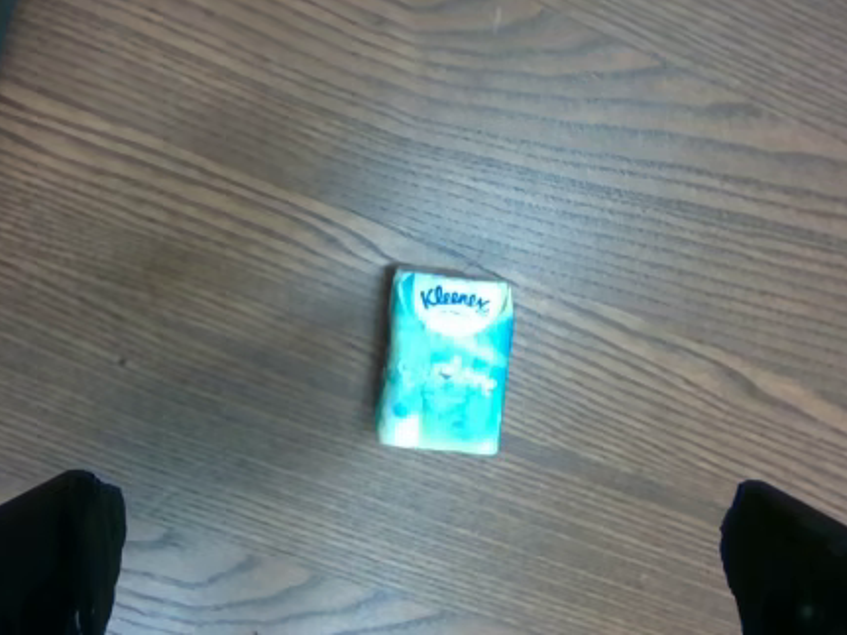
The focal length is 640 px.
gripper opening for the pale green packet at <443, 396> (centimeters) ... 4.9
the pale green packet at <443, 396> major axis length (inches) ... 2.8
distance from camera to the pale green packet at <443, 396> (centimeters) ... 26.9
